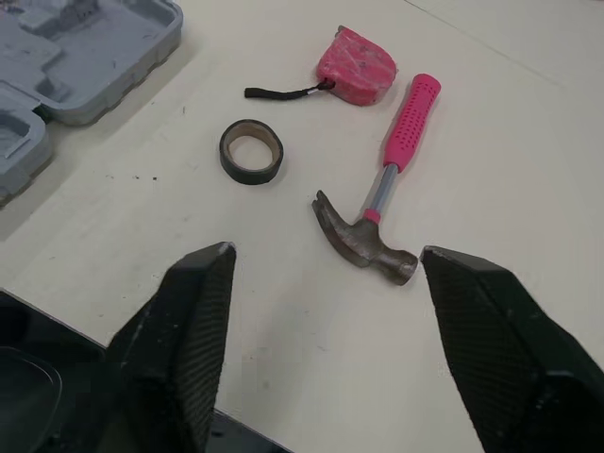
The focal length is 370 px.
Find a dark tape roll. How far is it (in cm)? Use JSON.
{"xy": [246, 127], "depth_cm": 24.4}
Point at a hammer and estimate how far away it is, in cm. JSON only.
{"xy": [357, 241], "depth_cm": 22.1}
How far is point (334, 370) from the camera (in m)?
0.200
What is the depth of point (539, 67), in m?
0.362
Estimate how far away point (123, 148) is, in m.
0.225
